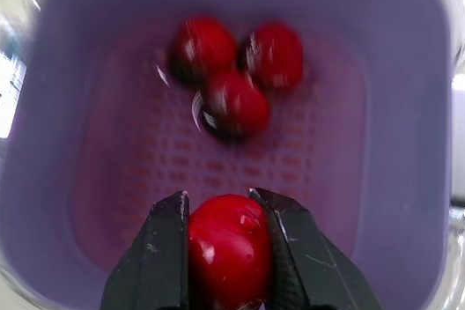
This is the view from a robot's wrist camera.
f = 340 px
Q1. Does the width of the glossy round cherry at (x=202, y=51) exceed 7 centimetres? Format: JSON
A1. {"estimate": false}

Q2. i need the depth for the glossy round cherry at (x=202, y=51)
[cm] Format: JSON
A2. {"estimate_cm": 15.3}

